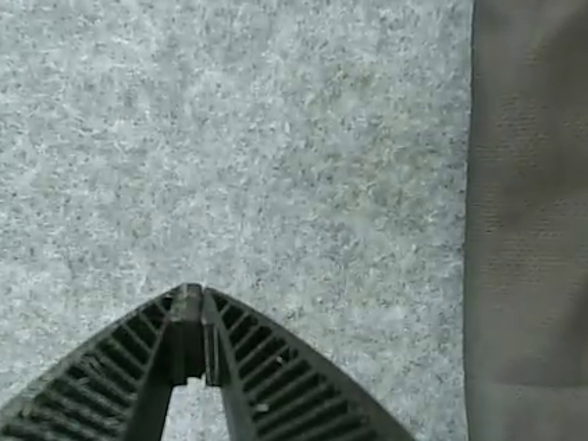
Operator: Need to know the nearer one: the spot at x=114, y=408 or the spot at x=64, y=63.
Robot: The spot at x=114, y=408
Operator: Say the depth of the spot at x=483, y=426. Report lengths in inches.
Robot: 7.4 inches
Operator: What's the camera depth reading for the spot at x=364, y=205, in inches?
Robot: 6.9 inches
Operator: Report the depth value at the spot at x=136, y=280. Report lengths in inches.
Robot: 7.1 inches
Operator: Guess how far the spot at x=309, y=199 is from the lens. Report lengths in inches.
Robot: 6.9 inches
Operator: the depth at the spot at x=49, y=107, in inches?
Robot: 6.7 inches
